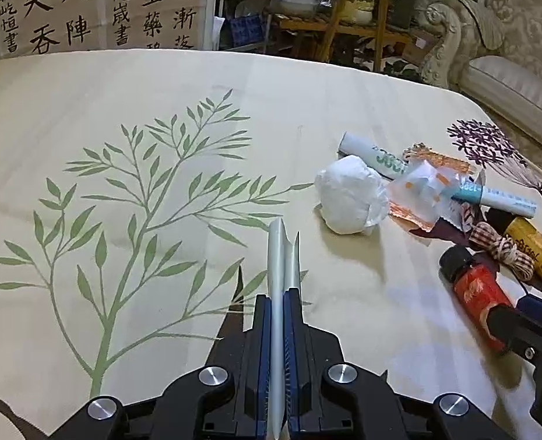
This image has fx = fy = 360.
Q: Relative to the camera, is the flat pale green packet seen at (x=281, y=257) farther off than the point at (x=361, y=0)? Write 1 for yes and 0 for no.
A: 0
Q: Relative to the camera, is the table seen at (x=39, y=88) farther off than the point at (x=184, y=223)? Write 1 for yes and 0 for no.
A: 1
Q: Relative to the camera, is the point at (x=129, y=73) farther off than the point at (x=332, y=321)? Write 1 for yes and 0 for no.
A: 1
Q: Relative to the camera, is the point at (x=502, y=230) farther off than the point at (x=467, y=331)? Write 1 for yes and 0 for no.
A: 1
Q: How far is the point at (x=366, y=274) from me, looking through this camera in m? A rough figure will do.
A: 0.20
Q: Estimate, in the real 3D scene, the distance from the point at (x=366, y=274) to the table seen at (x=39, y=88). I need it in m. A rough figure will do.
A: 0.37
